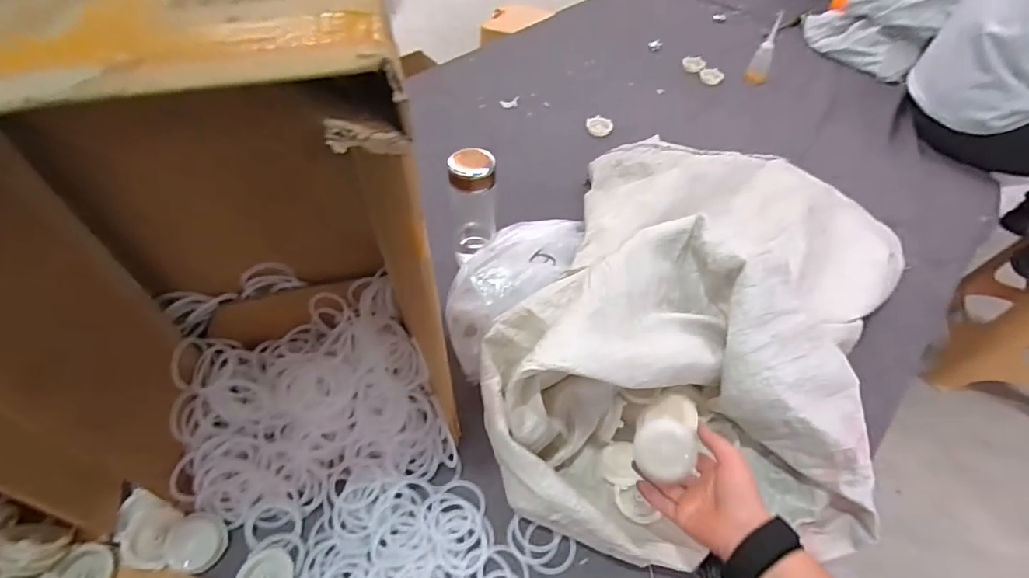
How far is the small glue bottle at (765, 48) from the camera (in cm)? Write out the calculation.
Endpoints: (784, 12), (749, 82)
Actual size ≈ 19.8 cm
Size in the image = √((784 - 749)² + (82 - 12)²) = 78 px
Focal length ≈ 480 px
Depth = focal length · actual size / size in the image = 480 · 19.8 / 78 = 121.8 cm
